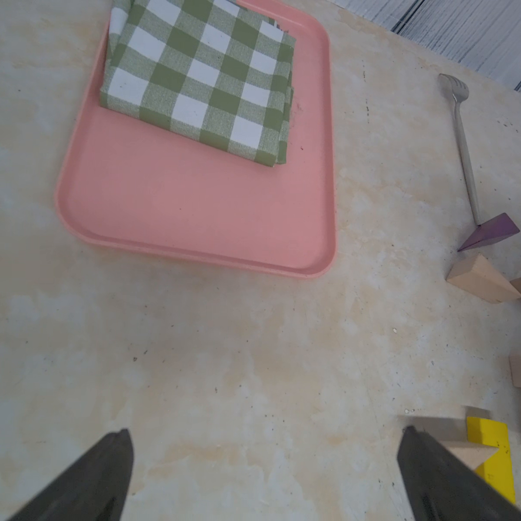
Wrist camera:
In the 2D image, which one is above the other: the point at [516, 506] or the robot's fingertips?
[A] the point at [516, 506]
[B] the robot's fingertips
B
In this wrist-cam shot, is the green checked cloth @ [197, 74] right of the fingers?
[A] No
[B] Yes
A
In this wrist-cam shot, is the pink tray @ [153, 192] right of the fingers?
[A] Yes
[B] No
B
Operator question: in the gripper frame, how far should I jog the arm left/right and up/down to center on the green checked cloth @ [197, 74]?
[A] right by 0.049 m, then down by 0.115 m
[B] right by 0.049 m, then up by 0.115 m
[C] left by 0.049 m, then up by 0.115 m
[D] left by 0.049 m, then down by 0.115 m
C
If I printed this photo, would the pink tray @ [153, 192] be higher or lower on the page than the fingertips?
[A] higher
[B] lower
A
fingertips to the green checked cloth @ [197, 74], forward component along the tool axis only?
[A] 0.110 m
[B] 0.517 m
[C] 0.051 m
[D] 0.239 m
D
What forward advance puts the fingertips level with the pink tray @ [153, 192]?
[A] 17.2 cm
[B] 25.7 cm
A
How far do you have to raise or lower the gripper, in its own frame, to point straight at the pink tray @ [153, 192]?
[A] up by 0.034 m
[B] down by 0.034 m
A
